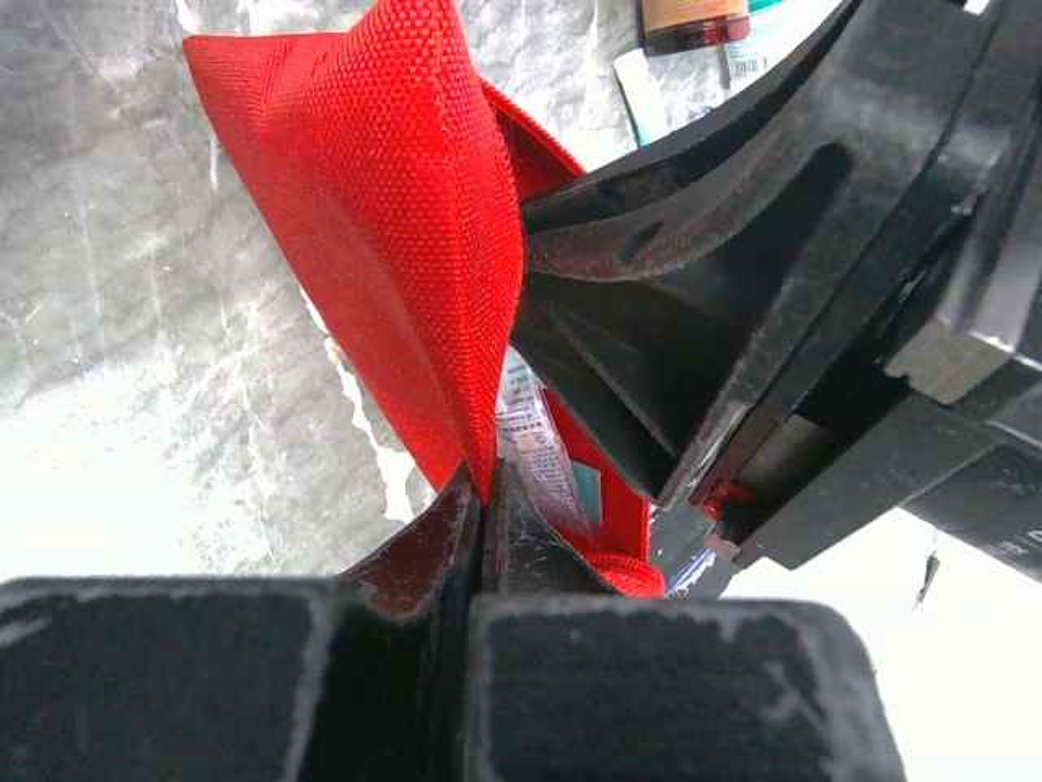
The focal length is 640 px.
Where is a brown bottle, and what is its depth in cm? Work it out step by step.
Pixel: (678, 25)
Opposite edges: (643, 27), (749, 27)
Size in pixels = 749 - 643 = 106 px
Actual size: about 4.5 cm
Distance = focal length * actual size / size in pixels = 640 * 4.5 / 106 = 27.2 cm
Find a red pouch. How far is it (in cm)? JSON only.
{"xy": [385, 166], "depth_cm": 9.1}
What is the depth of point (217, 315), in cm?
19.8
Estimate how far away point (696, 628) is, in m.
0.033
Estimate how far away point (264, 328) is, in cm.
20.8
